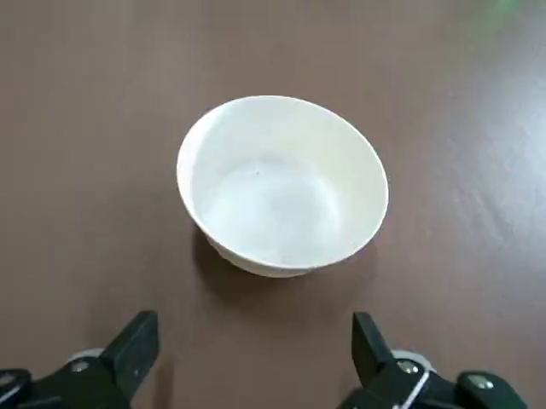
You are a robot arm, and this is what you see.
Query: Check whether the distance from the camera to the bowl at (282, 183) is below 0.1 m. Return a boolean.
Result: false
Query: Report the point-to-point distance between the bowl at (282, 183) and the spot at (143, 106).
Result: 0.126 m
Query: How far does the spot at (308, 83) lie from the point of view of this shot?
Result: 0.300 m
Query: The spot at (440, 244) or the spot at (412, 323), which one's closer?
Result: the spot at (412, 323)
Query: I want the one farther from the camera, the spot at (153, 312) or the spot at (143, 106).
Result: the spot at (143, 106)
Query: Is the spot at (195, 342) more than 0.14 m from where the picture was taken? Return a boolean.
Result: true
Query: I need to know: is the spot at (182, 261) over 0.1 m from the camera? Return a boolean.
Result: true
